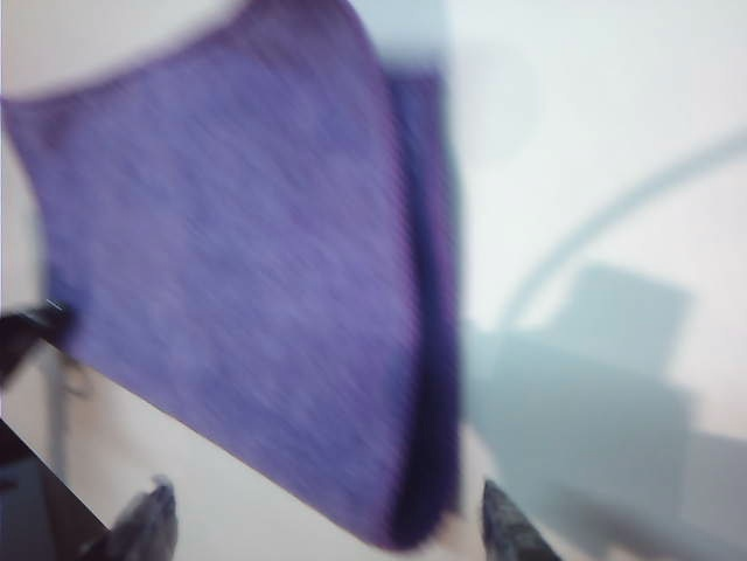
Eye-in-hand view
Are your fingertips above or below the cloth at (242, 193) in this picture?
The fingertips appear below the cloth at (242, 193) in the picture.
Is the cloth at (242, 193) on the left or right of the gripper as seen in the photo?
The cloth at (242, 193)? left.
